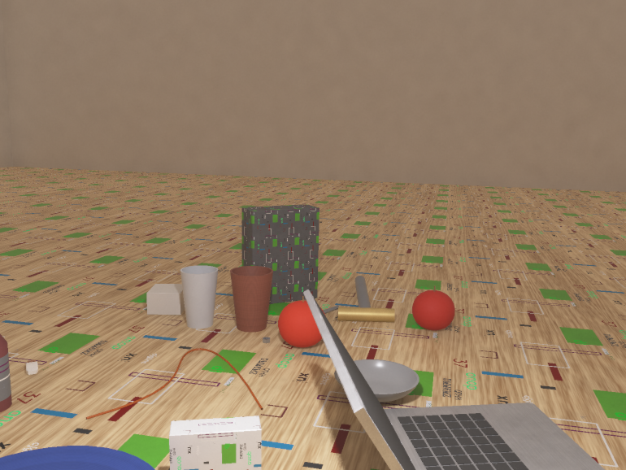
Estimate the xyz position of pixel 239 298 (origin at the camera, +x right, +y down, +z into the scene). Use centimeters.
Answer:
(-13.4, 11.6, 108.3)

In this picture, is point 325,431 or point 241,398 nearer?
point 325,431

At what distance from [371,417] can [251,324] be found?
26.18 inches

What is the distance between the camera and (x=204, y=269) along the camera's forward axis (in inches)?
45.05

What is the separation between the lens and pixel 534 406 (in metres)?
0.80

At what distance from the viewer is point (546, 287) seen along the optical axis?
4.764 ft

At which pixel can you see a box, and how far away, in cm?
(165, 299), 117.8 cm

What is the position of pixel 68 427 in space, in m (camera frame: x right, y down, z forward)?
(-0.305, 0.240, 0.743)

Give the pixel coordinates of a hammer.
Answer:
(365, 307)

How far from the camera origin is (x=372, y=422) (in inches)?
17.17

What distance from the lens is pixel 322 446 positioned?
0.71 m

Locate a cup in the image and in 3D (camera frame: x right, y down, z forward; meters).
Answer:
(251, 297), at (-0.111, 0.113, 1.076)

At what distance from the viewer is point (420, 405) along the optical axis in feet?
2.69

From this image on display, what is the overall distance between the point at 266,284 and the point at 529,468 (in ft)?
1.85

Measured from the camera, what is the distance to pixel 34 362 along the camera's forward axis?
3.018 ft

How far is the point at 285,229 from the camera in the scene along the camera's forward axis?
49.43 inches

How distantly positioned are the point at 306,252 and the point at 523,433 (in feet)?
2.15

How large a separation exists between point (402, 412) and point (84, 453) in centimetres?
38.7

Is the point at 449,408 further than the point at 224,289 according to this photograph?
No

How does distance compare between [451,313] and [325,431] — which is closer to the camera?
[325,431]
